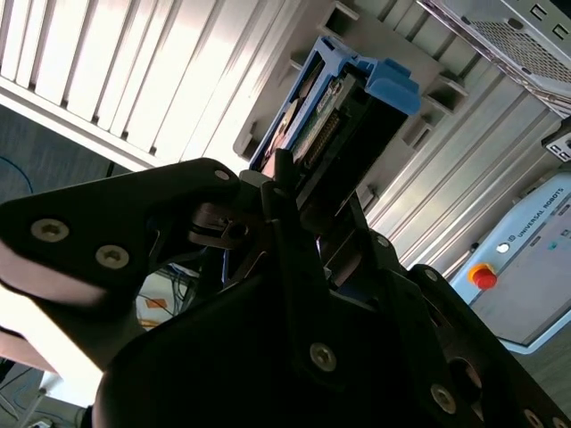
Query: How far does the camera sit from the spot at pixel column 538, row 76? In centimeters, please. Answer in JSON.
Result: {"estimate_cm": 33.0}
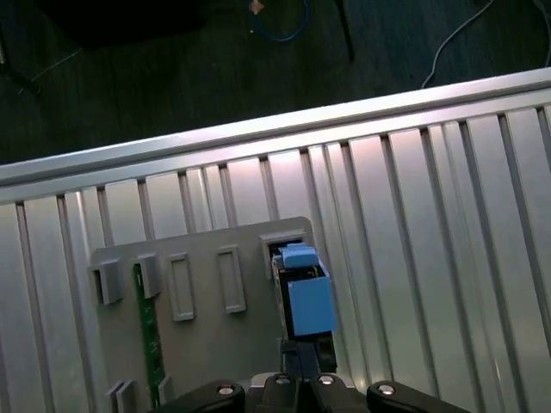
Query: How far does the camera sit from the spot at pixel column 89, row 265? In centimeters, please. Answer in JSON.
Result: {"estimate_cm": 31.8}
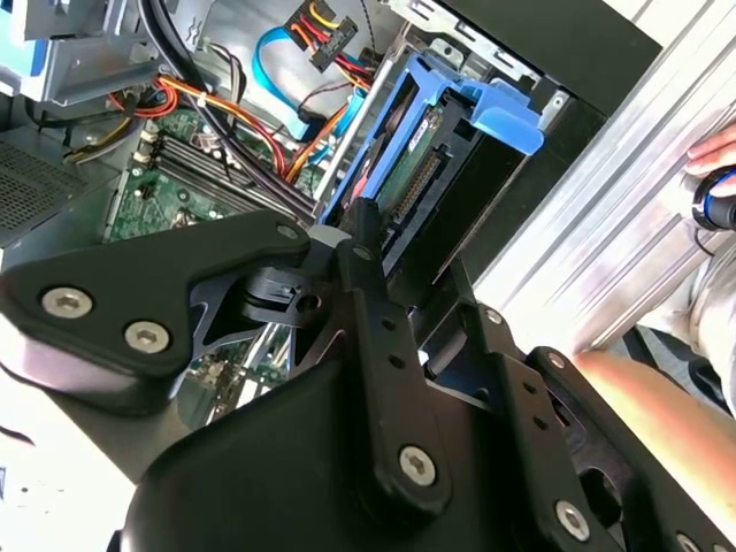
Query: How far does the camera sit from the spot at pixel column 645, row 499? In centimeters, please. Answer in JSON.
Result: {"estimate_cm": 8.4}
